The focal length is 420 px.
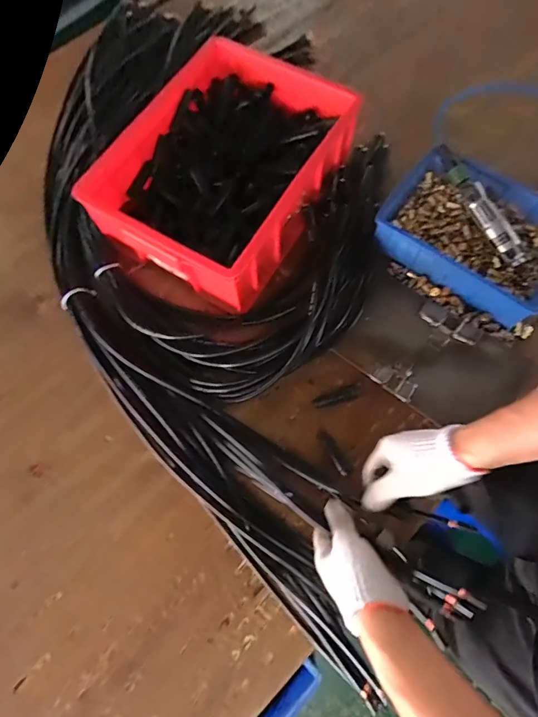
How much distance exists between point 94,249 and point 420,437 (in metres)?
0.607

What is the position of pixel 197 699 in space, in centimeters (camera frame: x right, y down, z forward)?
(-9.1, 43.9, 54.0)

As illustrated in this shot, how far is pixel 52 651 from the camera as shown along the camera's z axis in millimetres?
561

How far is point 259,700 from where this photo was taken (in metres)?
0.541

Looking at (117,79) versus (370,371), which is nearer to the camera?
(370,371)

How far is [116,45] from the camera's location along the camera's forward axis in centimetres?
92.0

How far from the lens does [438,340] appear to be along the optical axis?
0.681m

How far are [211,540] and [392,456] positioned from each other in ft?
0.968

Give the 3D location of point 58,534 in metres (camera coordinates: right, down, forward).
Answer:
(-0.303, 0.254, 0.604)

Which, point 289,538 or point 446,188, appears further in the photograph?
point 446,188

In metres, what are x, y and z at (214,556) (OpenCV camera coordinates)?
(-0.078, 0.282, 0.598)

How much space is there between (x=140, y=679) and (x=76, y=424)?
365mm

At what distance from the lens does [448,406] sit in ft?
2.187

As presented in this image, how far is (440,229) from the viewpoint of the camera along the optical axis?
733 millimetres

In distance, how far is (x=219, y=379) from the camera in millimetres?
671

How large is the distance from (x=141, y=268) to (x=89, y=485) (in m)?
0.368

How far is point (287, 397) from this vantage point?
2.199 feet

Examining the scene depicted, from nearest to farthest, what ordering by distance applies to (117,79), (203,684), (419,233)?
(203,684) → (419,233) → (117,79)

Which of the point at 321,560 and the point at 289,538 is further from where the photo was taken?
the point at 289,538

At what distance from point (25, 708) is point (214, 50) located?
40.64 inches

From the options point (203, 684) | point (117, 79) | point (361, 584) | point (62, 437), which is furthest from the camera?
point (117, 79)

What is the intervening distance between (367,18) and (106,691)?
1.418m

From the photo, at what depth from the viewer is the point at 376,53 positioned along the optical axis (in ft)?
3.588
